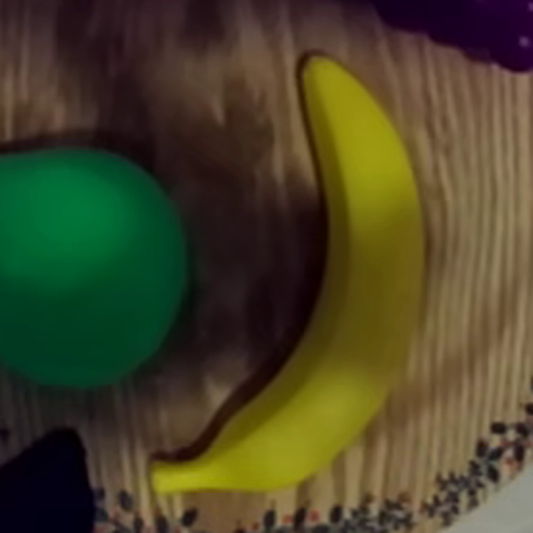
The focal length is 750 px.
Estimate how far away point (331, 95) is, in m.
0.22
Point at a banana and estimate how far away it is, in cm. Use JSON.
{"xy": [364, 281], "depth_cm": 21.8}
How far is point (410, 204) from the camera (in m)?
0.22
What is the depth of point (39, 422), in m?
0.22
